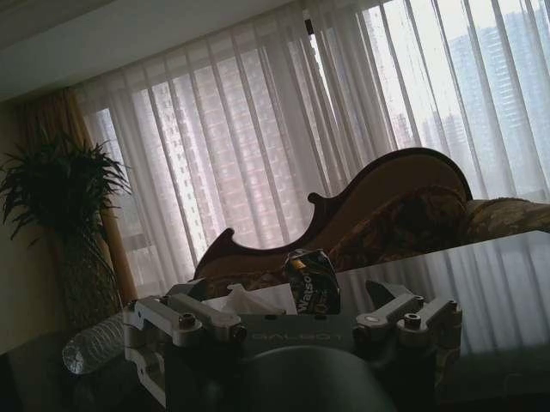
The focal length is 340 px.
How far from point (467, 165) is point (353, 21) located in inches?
51.13

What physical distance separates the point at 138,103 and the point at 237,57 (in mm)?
886

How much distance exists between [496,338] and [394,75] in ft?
7.95

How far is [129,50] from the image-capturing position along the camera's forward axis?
2.34 meters

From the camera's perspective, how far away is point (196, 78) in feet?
8.55

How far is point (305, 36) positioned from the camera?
2.45m

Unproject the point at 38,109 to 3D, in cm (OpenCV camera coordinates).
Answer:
(-189.0, -80.2, 269.0)

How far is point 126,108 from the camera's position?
273.1cm

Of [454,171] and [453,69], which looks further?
[453,69]

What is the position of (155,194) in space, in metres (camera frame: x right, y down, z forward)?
(-0.941, -0.113, 2.729)

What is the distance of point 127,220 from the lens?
9.160 ft

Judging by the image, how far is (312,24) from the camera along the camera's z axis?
2.46 metres

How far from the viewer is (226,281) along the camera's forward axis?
177.4cm

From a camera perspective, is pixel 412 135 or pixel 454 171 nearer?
pixel 454 171

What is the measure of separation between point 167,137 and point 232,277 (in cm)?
143.0

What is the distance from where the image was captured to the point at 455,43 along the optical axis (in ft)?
7.44

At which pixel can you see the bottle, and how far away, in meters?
(94, 345), 0.495 meters

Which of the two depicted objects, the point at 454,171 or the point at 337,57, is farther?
the point at 337,57
